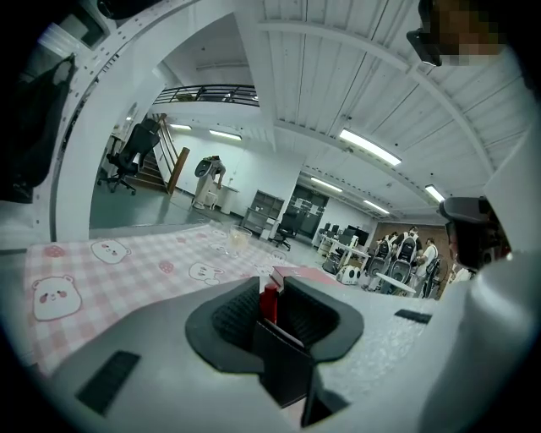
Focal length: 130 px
Question: Check which of point (x=270, y=133) and point (x=232, y=183) is farther from the camera.
Answer: point (x=232, y=183)

Question: Check: point (x=265, y=211) nearer than 20 feet to camera? True or false?
Answer: true

Question: As seen in the photo, which lies farther from the camera: point (x=300, y=124) or point (x=236, y=134)?
Answer: point (x=236, y=134)

Question: Compare the depth of point (x=371, y=209) and point (x=164, y=180); which is closer to the camera?
Answer: point (x=164, y=180)

Question: Estimate the real-world distance between point (x=164, y=180) and point (x=265, y=211). I need it in feet.
Answer: 10.2

